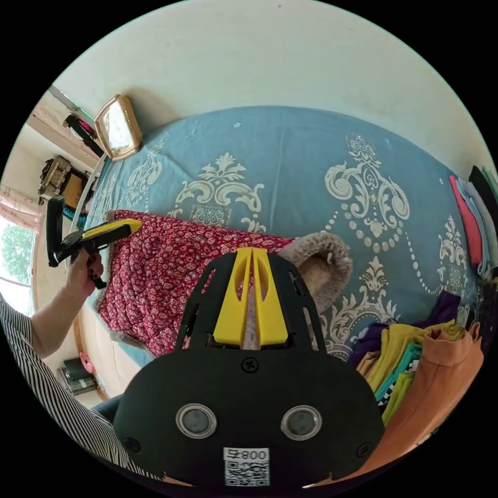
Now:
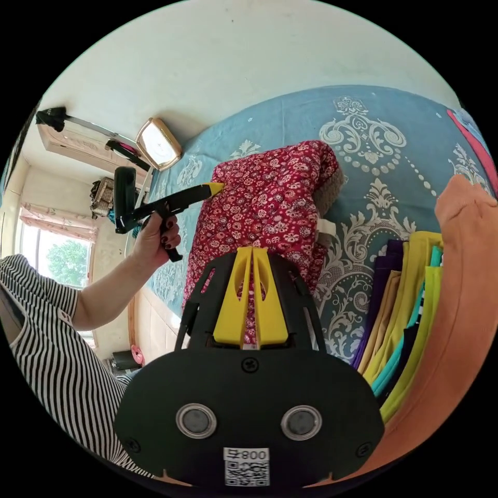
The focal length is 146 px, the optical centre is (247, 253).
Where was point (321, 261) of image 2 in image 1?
hidden
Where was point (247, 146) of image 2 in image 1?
[227, 163]
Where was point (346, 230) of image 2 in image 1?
[335, 313]
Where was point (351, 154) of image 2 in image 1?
[357, 220]
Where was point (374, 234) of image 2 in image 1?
[360, 318]
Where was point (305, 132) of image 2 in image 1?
[308, 169]
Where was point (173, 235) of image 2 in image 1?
moved
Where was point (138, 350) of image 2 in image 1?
[87, 359]
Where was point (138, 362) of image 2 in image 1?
[89, 371]
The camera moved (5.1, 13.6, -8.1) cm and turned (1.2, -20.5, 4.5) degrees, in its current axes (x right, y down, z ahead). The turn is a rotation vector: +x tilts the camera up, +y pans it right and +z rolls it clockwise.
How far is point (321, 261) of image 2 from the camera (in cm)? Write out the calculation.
In image 1: hidden, so can't triangulate
Depth ≈ 22.5 cm
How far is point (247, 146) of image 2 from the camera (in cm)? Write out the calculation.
In image 1: (227, 163)
Lens distortion: too large to triangulate
Depth ≈ 41.4 cm
